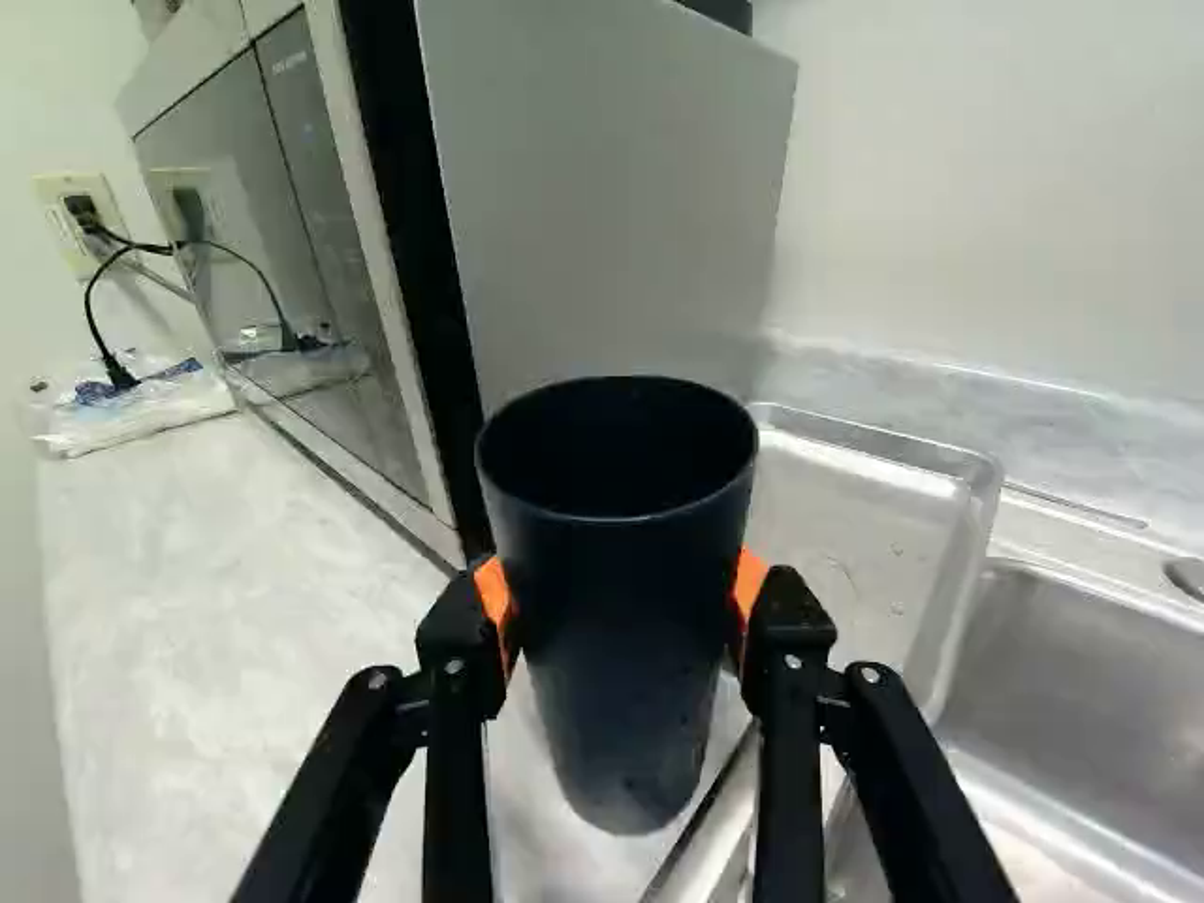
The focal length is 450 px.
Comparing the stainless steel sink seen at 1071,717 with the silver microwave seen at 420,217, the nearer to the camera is the silver microwave.
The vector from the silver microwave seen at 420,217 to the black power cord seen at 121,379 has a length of 61.2cm.
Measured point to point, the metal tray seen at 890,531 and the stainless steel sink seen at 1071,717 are 18.6cm apart.
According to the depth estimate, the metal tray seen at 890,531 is 34.5cm from the camera.
